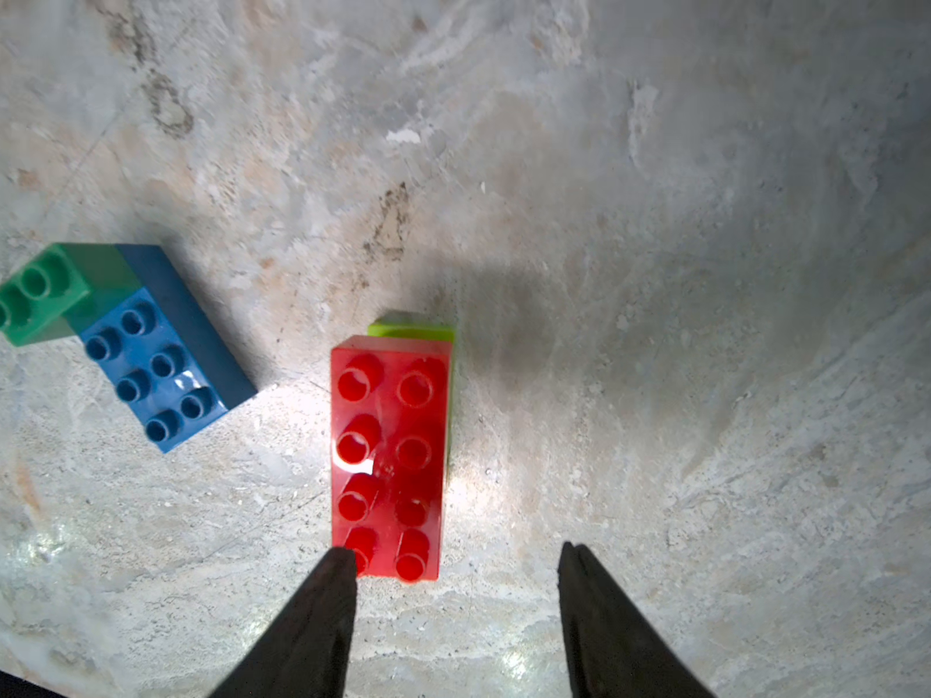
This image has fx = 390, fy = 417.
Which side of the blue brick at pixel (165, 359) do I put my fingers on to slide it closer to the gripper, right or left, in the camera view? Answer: Left.
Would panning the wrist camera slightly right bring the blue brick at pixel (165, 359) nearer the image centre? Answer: No.
